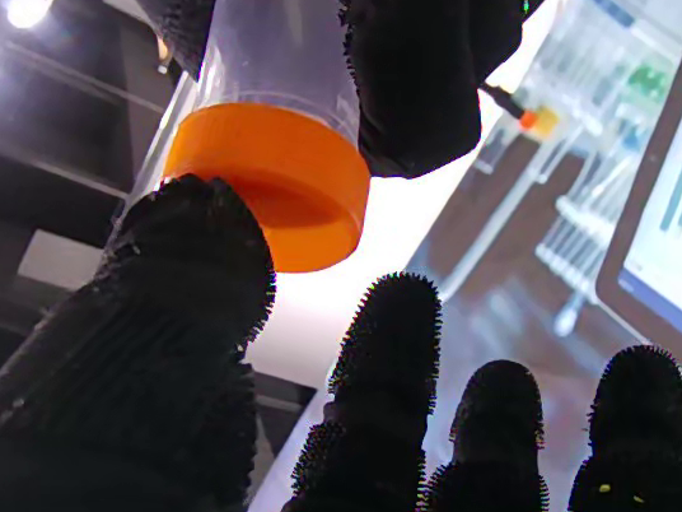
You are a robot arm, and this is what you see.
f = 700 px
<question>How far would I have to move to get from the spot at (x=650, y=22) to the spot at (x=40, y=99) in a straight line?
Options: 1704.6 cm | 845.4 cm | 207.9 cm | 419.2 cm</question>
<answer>419.2 cm</answer>
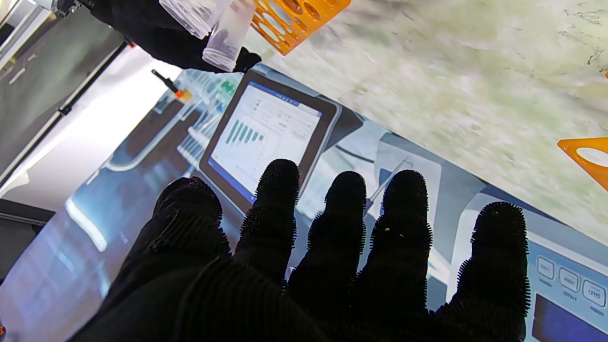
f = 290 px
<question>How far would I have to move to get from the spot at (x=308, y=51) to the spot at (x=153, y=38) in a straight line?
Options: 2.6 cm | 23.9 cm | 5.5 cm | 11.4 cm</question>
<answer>23.9 cm</answer>
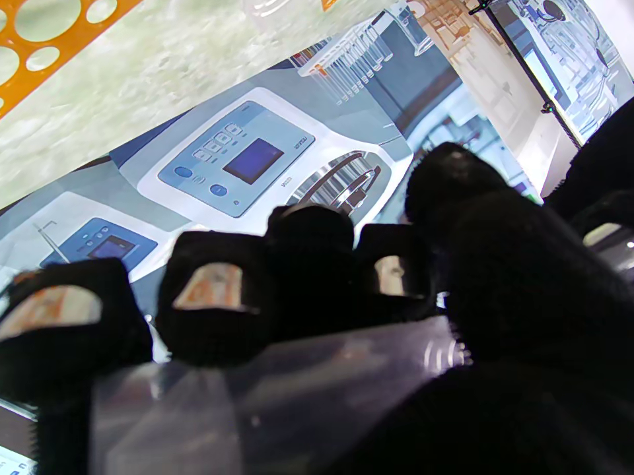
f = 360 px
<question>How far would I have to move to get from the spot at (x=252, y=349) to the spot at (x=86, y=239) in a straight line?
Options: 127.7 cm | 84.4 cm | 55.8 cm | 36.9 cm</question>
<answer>55.8 cm</answer>
